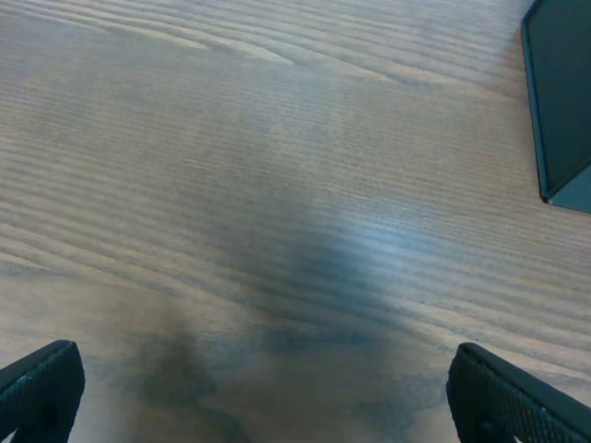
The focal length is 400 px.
camera depth of the spot at pixel 56,406 ... 8.1 cm
the spot at pixel 383,41 z distance from camera ... 30.8 cm
the spot at pixel 485,220 camera distance ... 23.3 cm
camera depth of the spot at pixel 89,407 ... 16.0 cm
the spot at pixel 390,217 depth (from camera) ... 22.7 cm
